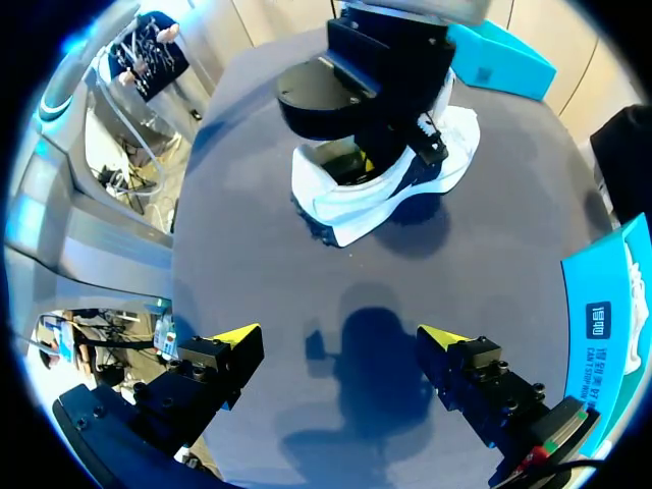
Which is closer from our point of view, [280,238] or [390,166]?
[390,166]

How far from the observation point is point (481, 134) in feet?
0.892

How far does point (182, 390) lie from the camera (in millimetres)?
43

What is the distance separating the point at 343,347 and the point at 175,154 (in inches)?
93.64

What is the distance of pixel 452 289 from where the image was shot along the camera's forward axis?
0.744ft

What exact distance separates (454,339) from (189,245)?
375 mm

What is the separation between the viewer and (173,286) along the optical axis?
28.3 centimetres

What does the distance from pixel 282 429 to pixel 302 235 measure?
27.0cm

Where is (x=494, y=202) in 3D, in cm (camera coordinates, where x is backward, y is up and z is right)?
(-24.3, 6.9, 22.2)

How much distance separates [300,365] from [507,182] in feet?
1.297

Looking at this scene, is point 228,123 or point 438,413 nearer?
point 438,413

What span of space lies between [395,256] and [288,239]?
13.5 cm

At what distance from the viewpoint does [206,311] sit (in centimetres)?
26.3

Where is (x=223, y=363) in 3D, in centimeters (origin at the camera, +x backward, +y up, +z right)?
(-6.4, -4.3, -4.4)

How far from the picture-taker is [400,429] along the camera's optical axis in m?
0.190

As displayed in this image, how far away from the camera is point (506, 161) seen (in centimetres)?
25.4

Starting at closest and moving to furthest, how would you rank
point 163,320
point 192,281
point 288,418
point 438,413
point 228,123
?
point 438,413 < point 288,418 < point 192,281 < point 228,123 < point 163,320

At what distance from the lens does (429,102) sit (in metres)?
0.118

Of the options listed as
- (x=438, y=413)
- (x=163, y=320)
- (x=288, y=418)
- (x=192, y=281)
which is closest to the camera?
(x=438, y=413)

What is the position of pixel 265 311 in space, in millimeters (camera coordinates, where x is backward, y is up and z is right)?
(-252, -77, -94)

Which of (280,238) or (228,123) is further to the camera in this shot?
(228,123)

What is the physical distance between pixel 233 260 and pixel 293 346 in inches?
5.69

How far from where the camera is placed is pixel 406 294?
0.234m
